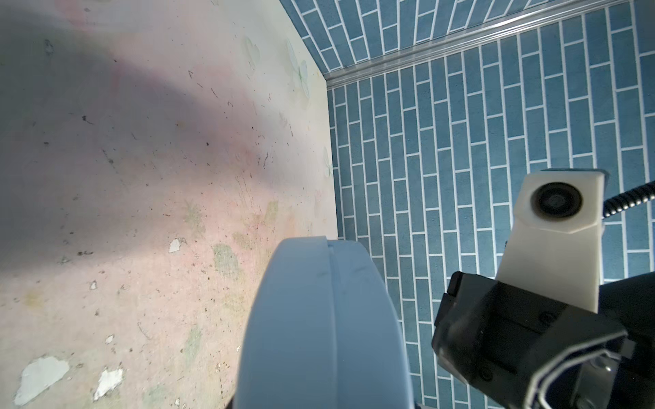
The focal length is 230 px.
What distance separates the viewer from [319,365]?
0.211 feet

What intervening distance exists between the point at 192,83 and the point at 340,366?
0.264 metres

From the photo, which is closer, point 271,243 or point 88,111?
point 88,111

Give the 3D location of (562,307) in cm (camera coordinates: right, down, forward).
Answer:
(13.4, 4.5, 12.6)

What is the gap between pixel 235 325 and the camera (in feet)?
0.861

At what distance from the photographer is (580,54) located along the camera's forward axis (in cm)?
51.8

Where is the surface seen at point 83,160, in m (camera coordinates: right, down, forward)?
(-0.149, -0.035, 0.144)

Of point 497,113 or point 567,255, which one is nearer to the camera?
point 567,255

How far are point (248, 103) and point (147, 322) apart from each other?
26.0cm

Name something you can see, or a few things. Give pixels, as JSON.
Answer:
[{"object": "alarm", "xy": [319, 319]}]

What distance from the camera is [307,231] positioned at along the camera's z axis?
18.62 inches

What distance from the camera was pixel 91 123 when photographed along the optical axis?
14.9 cm

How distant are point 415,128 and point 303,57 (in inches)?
13.86

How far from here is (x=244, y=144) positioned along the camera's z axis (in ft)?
0.972

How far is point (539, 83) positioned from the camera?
0.546 metres

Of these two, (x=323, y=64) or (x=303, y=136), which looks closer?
(x=303, y=136)

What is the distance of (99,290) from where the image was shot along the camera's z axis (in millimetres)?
148

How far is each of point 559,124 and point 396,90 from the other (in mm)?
389
